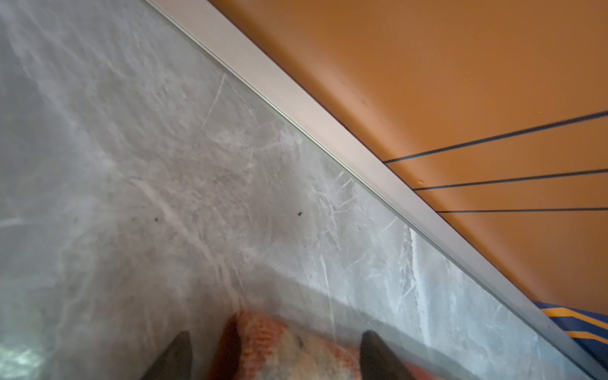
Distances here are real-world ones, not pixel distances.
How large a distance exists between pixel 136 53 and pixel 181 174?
0.146 feet

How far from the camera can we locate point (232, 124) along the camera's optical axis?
11.1cm

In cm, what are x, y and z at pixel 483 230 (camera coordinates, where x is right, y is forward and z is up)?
(14.7, 23.1, -3.2)

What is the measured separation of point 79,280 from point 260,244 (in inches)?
2.58

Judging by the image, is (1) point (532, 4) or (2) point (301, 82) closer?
(1) point (532, 4)

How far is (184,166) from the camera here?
0.098m

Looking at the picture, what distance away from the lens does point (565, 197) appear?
0.163 m

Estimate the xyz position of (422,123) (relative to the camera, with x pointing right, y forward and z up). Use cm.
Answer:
(6.5, 15.2, 3.4)

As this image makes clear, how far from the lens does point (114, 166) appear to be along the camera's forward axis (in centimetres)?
8.5

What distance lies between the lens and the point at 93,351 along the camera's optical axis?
0.077 metres

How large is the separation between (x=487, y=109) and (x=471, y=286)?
13.7 centimetres

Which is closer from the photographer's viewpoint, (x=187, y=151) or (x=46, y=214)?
(x=46, y=214)

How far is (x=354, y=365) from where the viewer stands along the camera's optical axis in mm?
112

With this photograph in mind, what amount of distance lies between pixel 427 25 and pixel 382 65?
0.025 m

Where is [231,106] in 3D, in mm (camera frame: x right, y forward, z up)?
(-32, 111, 34)

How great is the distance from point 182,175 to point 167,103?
0.026 m

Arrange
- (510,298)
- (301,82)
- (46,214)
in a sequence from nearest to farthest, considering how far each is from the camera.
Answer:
(46,214) → (301,82) → (510,298)

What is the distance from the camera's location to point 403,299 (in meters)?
0.165

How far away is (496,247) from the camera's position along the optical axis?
0.820 feet

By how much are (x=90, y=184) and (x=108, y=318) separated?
43 mm

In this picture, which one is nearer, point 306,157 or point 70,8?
point 70,8

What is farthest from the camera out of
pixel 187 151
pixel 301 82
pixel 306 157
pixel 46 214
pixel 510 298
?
pixel 510 298

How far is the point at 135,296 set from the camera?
8.5 centimetres
